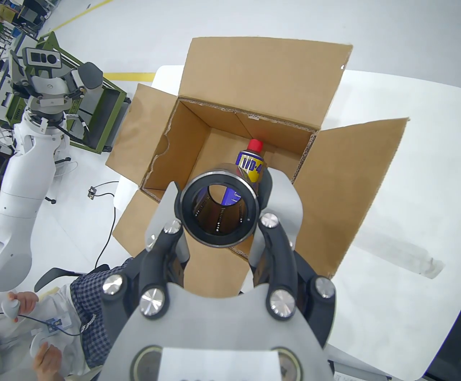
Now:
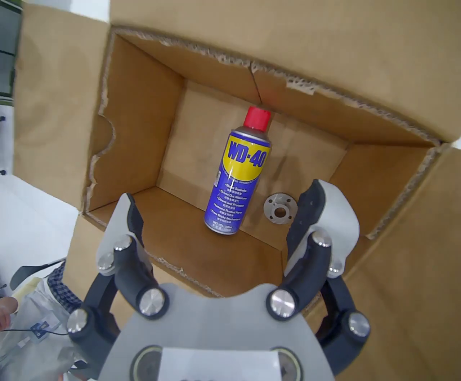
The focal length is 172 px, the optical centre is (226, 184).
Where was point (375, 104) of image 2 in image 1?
[281, 119]
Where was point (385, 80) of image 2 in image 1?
[283, 109]
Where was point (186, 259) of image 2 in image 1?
hidden
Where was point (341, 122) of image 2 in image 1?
[285, 137]
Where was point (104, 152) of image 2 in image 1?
[162, 154]
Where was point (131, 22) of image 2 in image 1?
[187, 96]
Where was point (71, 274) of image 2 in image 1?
[120, 228]
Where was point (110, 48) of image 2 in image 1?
[176, 106]
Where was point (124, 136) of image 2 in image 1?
[173, 149]
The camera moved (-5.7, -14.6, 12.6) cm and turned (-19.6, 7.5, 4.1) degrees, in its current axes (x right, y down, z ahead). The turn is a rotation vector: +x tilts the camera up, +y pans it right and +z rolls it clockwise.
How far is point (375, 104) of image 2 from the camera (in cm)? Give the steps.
In image 1: (281, 119)
Lens distortion: too large to triangulate
Depth by eye ≈ 11.0 cm
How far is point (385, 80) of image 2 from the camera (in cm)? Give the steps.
In image 1: (283, 109)
Lens distortion: too large to triangulate
Depth by eye ≈ 10.2 cm
